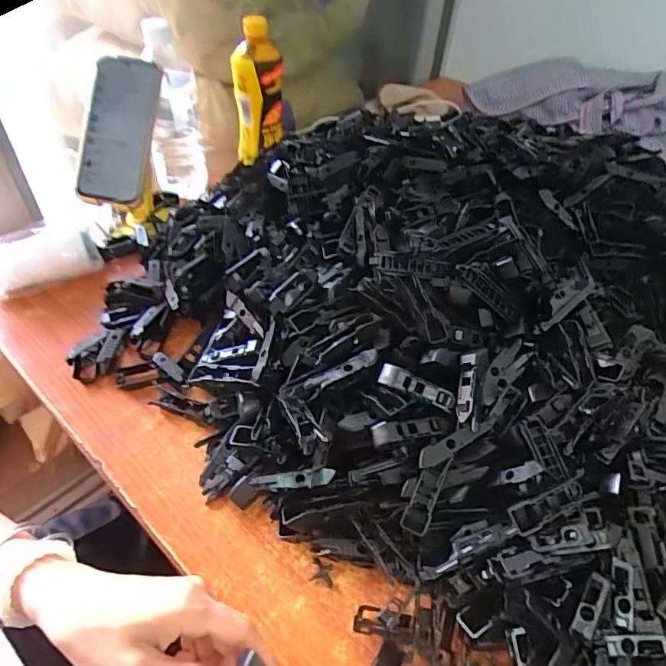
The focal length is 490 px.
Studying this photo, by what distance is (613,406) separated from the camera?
366 millimetres

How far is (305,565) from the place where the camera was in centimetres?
37.1

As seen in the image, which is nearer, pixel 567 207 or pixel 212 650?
pixel 212 650

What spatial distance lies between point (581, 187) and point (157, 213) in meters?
0.521

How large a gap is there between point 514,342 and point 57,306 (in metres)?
0.477

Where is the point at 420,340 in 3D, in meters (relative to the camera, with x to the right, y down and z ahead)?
(0.071, 0.006, 0.391)

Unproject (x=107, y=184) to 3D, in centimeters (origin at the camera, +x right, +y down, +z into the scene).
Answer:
(-26.2, -17.3, 56.4)

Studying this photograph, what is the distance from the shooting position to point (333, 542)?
367 millimetres

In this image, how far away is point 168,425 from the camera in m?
0.445

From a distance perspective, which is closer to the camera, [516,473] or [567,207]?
[516,473]

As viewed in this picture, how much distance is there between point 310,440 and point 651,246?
459mm

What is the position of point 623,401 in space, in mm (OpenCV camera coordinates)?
(224, 53, 374)

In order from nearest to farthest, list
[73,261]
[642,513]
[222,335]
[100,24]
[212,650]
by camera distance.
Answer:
[212,650] < [642,513] < [222,335] < [73,261] < [100,24]

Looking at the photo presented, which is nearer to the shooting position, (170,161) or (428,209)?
(428,209)

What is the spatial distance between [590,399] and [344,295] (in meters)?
0.210

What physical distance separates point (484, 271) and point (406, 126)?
0.220m

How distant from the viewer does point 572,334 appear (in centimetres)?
41.1

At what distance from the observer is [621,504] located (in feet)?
1.138

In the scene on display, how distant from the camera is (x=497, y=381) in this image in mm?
392

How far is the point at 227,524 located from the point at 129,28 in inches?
32.44

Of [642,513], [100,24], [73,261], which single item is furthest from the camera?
[100,24]

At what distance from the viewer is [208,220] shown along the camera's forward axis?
0.545 meters

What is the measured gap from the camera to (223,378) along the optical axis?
1.342 feet
